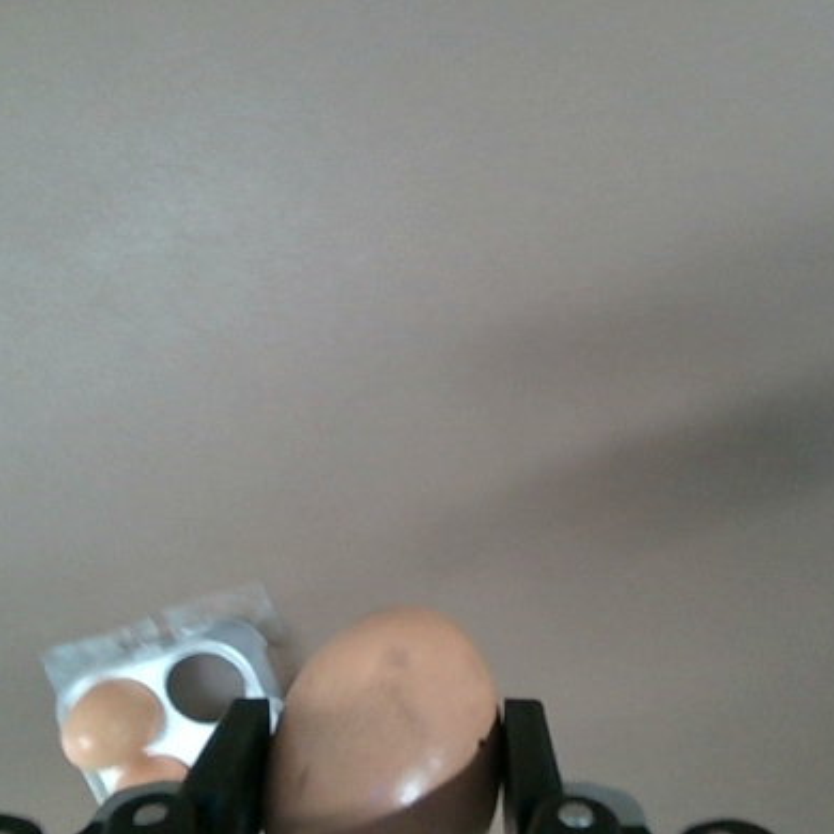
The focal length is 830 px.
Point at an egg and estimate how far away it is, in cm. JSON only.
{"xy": [118, 717], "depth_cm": 38.9}
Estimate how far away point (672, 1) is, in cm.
34.9
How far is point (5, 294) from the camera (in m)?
0.395
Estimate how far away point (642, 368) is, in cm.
38.7
